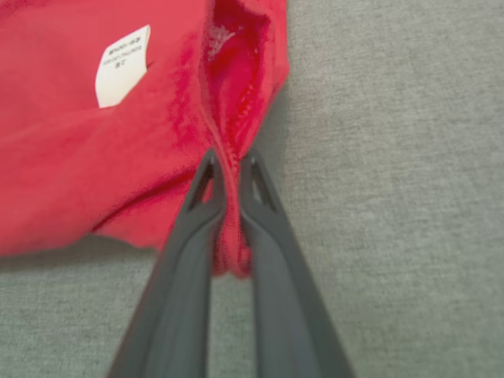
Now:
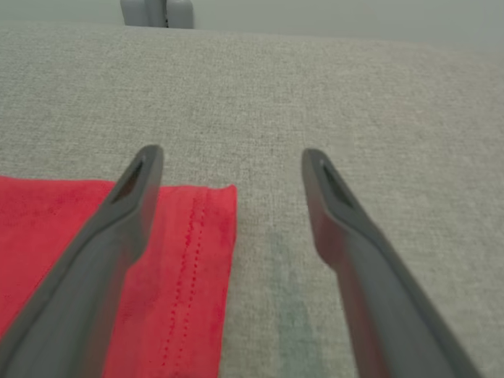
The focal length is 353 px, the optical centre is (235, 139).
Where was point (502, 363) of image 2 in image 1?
out of view
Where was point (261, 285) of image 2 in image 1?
out of view
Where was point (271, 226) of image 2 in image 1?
out of view
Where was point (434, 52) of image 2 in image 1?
out of view
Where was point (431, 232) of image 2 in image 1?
out of view
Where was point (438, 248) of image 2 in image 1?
out of view
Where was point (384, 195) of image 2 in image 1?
out of view
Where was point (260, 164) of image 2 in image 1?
out of view
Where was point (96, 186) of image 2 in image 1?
out of view
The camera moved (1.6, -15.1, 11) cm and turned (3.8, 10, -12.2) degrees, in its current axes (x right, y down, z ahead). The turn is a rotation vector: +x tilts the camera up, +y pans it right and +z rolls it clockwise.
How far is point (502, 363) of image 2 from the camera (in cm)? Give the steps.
Match in image 1: out of view, so can't triangulate
Depth ≈ 11.5 cm
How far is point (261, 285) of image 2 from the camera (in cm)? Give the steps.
Match in image 1: out of view, so can't triangulate
Depth ≈ 12.9 cm
